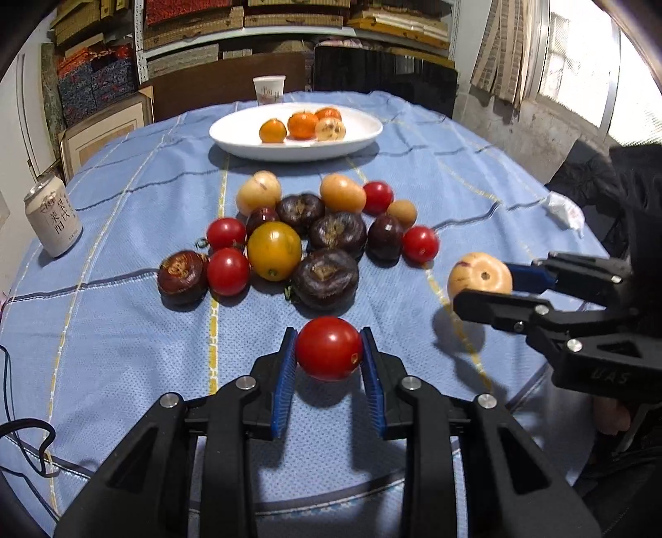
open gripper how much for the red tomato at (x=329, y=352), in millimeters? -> 29 millimeters
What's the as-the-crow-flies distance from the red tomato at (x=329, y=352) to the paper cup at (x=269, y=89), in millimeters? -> 558 millimeters
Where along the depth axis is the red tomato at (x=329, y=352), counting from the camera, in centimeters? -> 10.0 centimeters
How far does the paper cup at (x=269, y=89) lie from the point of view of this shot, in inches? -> 17.1 inches
